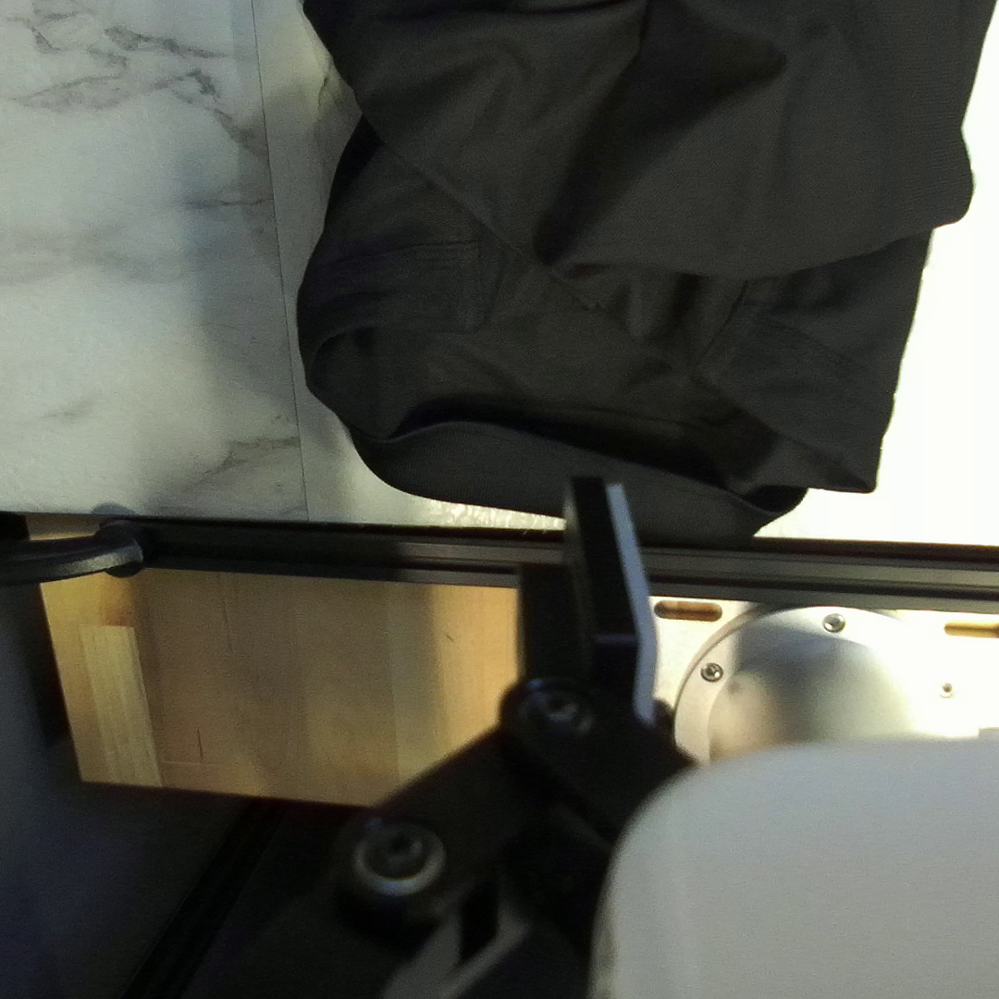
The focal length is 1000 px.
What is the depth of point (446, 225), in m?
0.359
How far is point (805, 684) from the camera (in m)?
0.376
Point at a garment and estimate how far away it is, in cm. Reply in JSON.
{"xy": [653, 178], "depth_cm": 33.2}
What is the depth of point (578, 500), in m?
0.132
